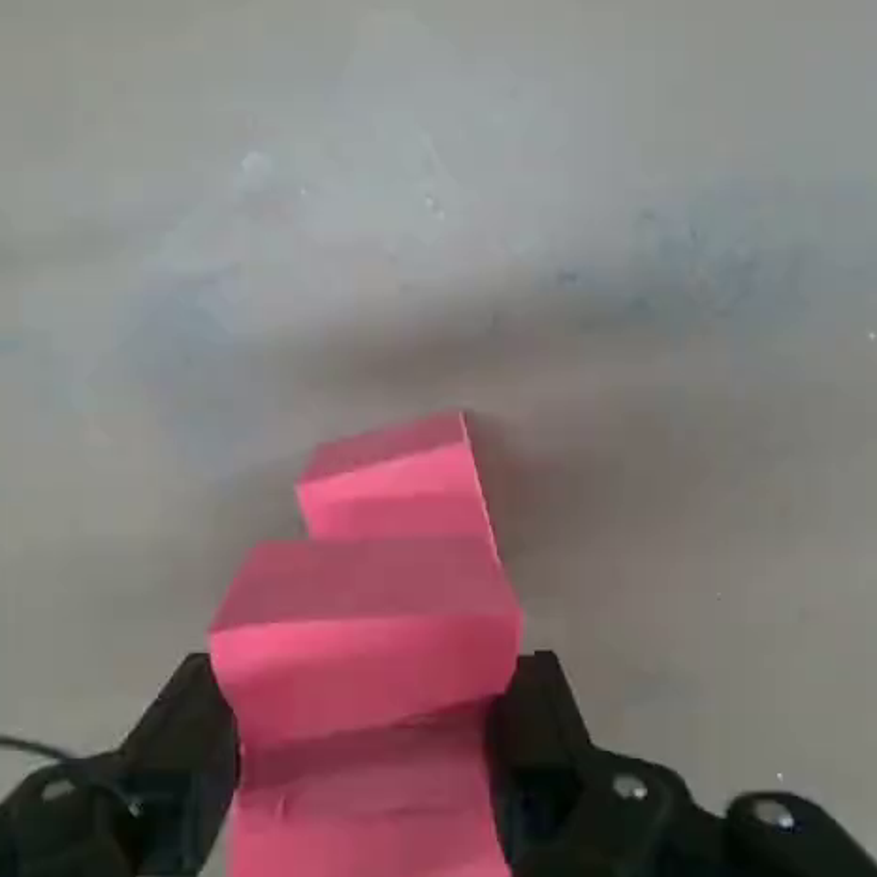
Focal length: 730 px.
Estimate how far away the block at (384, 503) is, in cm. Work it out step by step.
Physical span: about 6.0 cm
Edge pixels: (307, 522), (479, 481)
Apparent span = sqrt((479 - 307)^2 + (522 - 481)^2) = 177 px
Depth = focal length * physical span / apparent span = 730 * 6.0 / 177 = 24.7 cm
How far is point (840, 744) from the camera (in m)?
0.34
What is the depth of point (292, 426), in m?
0.31
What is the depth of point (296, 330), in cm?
29.6
